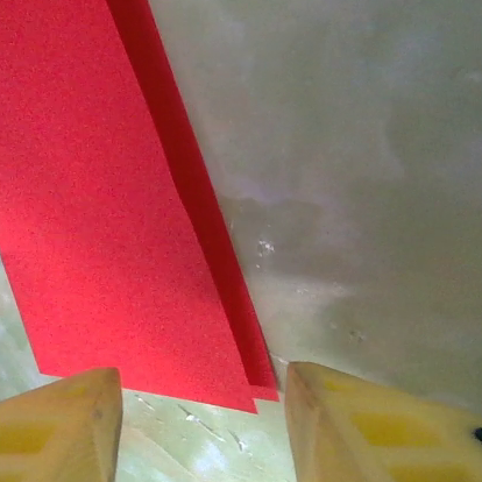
The arm's lateral step to align the jaws with the red paper at column 115, row 289 is 1 inch to the left.
Looking down the gripper's axis, the fingertips are behind the red paper at column 115, row 289 by 2 inches.
